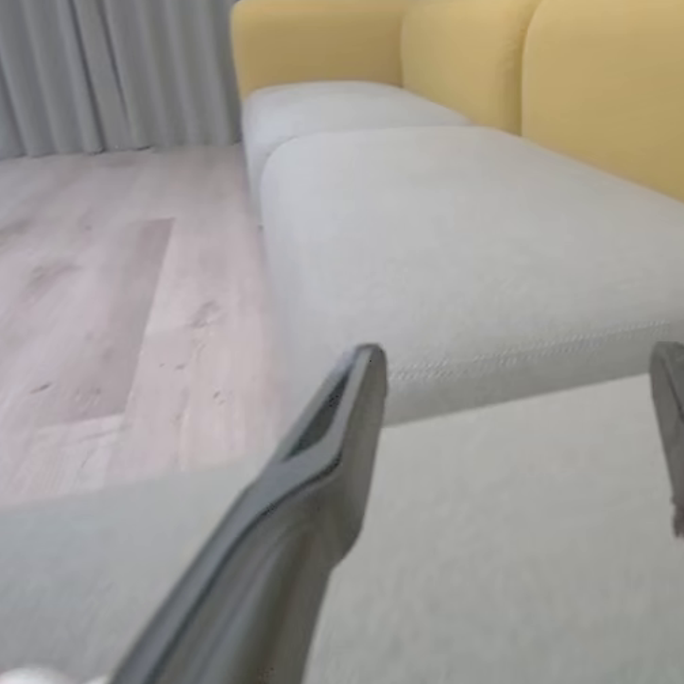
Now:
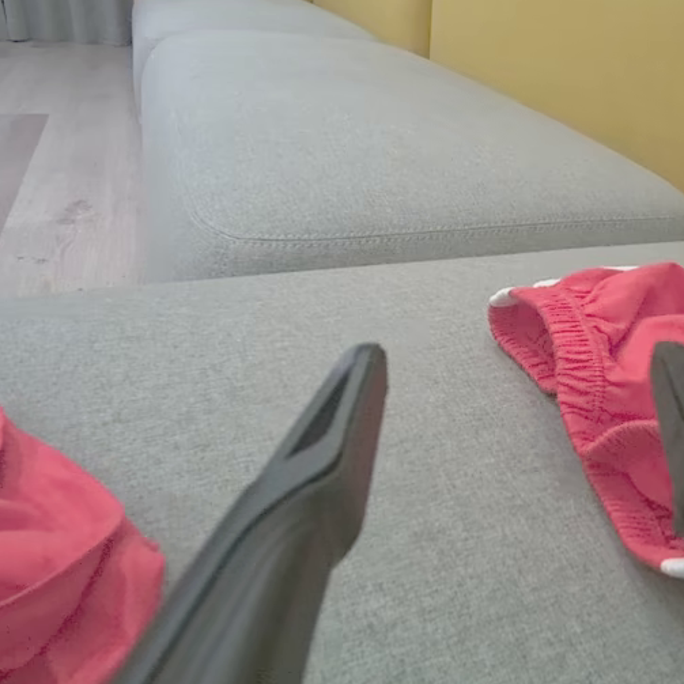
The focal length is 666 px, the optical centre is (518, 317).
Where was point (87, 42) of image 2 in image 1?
[201, 143]
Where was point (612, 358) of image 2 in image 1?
out of view
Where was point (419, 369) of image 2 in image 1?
[616, 561]
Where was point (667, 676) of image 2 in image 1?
out of view
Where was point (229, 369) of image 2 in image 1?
[422, 573]
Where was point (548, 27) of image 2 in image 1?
[646, 100]
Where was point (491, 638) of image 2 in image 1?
out of view
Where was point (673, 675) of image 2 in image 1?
out of view
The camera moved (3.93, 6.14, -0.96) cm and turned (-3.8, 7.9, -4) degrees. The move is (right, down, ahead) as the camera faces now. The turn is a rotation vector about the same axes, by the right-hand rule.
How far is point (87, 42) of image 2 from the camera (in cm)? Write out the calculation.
In image 1: (201, 143)
Lens distortion: too large to triangulate
Depth ~ 296.3 cm
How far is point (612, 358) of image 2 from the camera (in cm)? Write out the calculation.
In image 1: out of view, so can't triangulate
Depth ~ 25.6 cm
